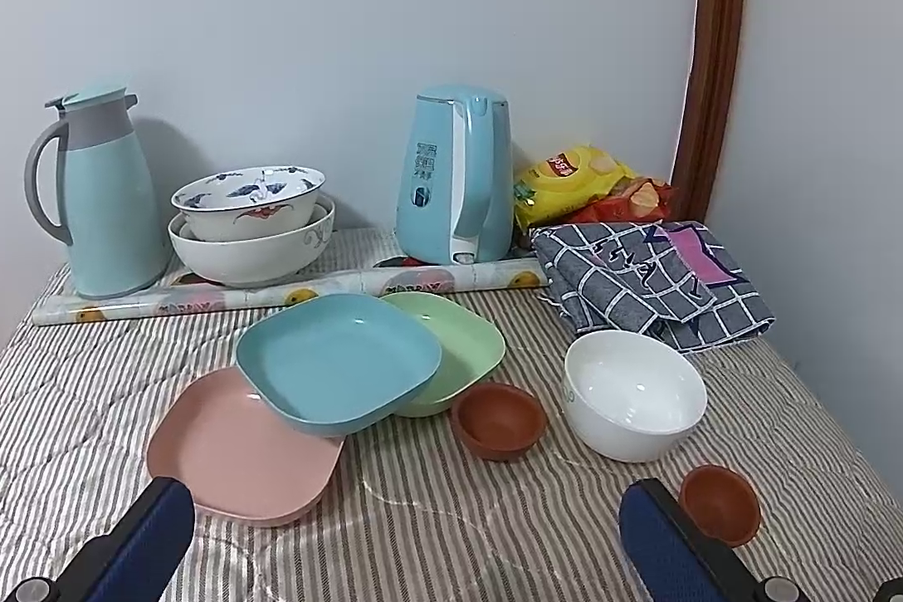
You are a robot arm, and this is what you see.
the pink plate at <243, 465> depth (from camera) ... 35.8 centimeters
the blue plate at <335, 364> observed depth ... 41.0 centimeters
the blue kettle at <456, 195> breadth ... 12.8 centimeters
